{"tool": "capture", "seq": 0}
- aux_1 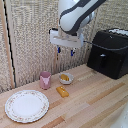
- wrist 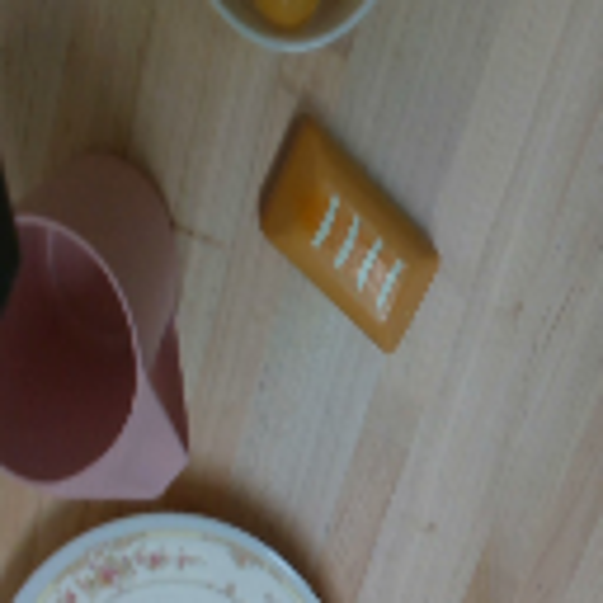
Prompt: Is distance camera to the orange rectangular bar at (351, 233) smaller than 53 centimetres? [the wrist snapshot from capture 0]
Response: Yes.

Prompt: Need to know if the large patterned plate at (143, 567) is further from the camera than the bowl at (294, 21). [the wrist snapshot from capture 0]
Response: Yes.

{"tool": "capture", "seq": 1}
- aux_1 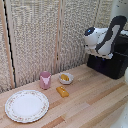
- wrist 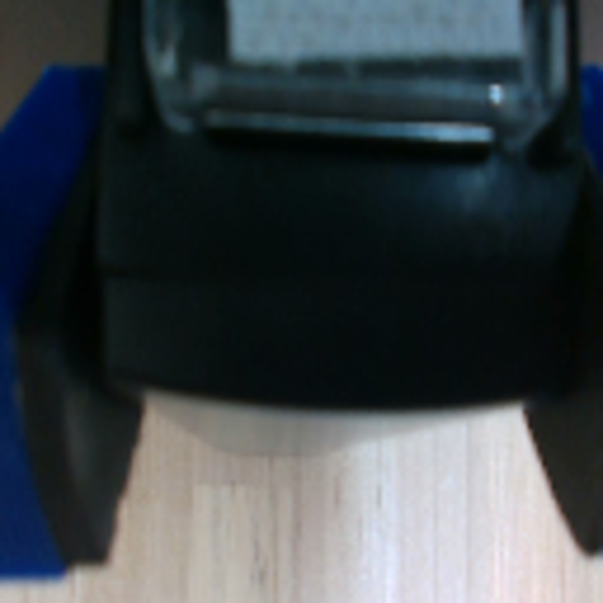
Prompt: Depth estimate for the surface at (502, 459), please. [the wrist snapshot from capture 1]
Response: Roughly 19.5 centimetres.

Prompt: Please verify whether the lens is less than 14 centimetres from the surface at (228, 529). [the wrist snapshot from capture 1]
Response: No.

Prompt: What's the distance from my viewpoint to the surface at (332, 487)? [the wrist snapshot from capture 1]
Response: Roughly 18.9 centimetres.

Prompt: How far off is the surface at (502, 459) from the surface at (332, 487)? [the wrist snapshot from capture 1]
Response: Roughly 5.7 centimetres.

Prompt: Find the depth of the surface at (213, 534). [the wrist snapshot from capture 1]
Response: Roughly 18.4 centimetres.

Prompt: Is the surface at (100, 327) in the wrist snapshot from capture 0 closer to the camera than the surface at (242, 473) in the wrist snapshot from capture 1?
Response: No.

